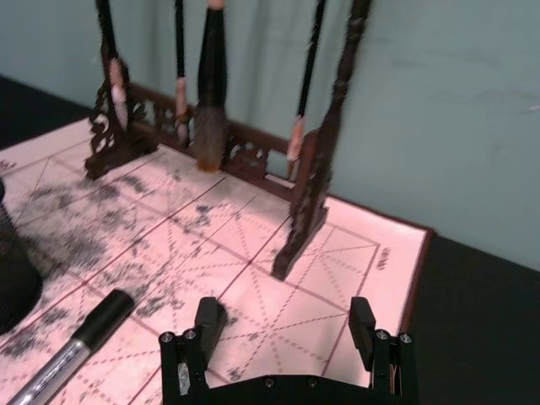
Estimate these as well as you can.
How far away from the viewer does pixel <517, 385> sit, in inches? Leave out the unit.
10
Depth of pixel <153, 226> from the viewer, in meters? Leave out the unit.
0.34
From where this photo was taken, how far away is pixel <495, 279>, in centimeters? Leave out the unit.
33
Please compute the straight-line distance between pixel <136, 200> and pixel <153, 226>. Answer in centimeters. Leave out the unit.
5
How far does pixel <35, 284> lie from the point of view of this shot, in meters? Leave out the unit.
0.26
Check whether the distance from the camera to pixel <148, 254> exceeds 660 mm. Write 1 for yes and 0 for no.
0
